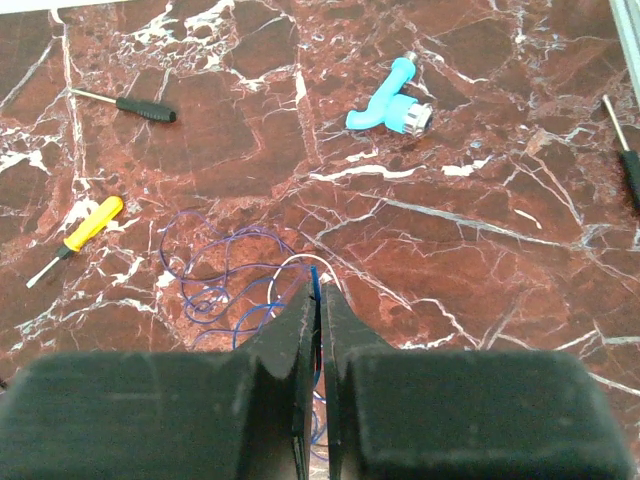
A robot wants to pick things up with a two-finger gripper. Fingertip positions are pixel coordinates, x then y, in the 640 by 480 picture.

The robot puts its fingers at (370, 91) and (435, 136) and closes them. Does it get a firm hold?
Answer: Yes

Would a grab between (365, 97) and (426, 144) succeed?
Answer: Yes

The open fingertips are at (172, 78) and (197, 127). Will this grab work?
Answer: No

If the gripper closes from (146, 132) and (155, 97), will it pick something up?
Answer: Yes

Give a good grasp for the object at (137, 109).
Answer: [[138, 126], [153, 97]]

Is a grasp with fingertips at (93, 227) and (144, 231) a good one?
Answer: No

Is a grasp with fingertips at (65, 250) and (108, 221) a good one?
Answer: No

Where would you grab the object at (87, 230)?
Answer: [[77, 225], [97, 245]]

